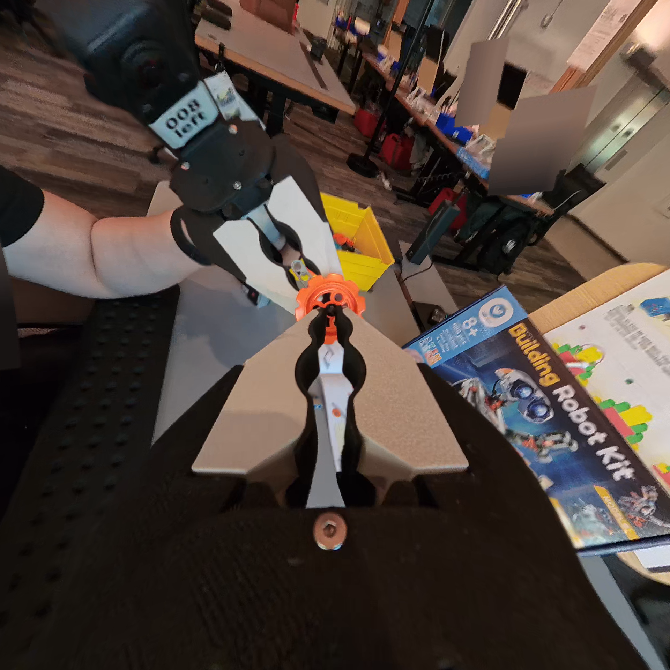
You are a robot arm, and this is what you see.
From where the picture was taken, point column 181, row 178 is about 0.19 m away.
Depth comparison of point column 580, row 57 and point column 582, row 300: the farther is point column 580, row 57.
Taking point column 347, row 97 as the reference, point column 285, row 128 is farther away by 1.55 m.
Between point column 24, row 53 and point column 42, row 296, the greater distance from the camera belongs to point column 24, row 53.
